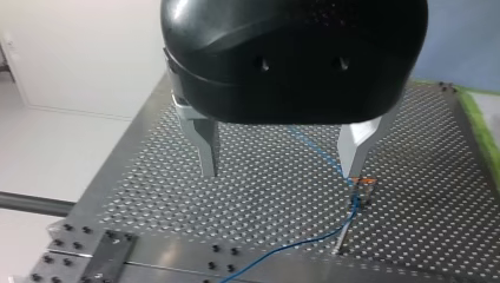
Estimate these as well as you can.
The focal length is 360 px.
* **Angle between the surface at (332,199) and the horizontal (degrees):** 0
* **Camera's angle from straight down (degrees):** 51
